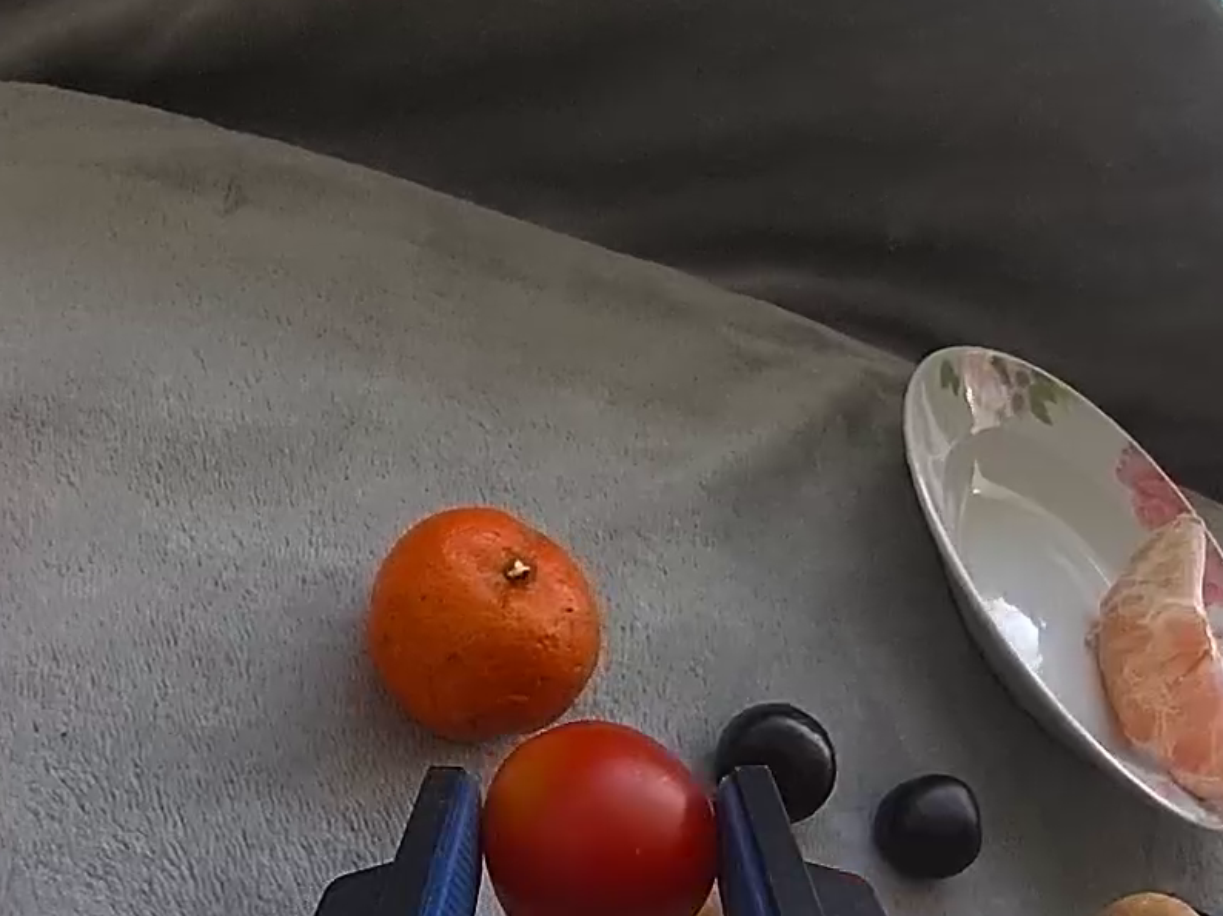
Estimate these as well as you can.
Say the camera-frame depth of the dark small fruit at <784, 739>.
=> 17.7 centimeters.
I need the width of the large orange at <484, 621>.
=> 3.9 centimeters.
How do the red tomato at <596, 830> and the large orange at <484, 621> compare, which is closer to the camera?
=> The red tomato.
